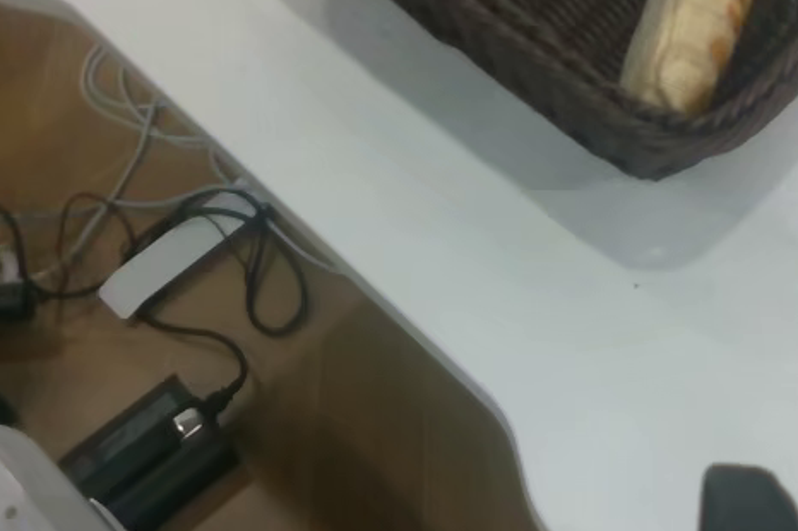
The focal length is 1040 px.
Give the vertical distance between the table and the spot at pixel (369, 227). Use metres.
Its height is 0.000 m.

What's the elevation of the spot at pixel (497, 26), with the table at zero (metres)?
Its height is 0.096 m.

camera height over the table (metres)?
It's 0.419 m up.

